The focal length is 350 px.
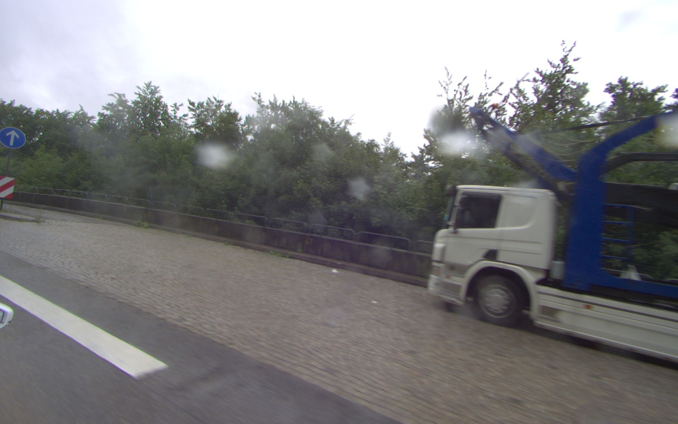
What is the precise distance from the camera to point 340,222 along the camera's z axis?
54.1ft

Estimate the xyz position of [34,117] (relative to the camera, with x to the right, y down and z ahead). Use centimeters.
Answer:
(-1154, -379, 1315)

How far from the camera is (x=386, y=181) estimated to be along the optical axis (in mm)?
16512

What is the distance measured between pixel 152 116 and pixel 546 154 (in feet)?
133

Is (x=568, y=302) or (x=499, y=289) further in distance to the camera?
(x=499, y=289)

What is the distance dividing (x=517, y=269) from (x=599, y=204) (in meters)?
1.69

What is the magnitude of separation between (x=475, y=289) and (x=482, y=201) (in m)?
1.83

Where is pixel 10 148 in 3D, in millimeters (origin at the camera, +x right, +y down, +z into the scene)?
(-12171, -2588, 12854)

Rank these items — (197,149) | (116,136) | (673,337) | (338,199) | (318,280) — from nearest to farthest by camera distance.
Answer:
(673,337)
(318,280)
(338,199)
(197,149)
(116,136)

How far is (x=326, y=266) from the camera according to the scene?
11.7 meters

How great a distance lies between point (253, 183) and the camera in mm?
19785

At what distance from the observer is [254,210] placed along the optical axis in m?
19.4

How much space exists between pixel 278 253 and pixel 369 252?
341 centimetres

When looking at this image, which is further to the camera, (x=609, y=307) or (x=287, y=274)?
(x=287, y=274)

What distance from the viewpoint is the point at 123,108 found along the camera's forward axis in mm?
39864

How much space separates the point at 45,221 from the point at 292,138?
473 inches

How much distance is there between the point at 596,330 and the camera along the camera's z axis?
5.80 meters

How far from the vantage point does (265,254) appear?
12836 mm

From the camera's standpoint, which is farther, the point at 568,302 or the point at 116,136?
the point at 116,136

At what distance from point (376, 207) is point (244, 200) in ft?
27.1

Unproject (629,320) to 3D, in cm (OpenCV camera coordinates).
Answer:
(465, 153, 561)

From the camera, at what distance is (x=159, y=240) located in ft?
40.6

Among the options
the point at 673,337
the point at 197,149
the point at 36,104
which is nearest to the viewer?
the point at 673,337
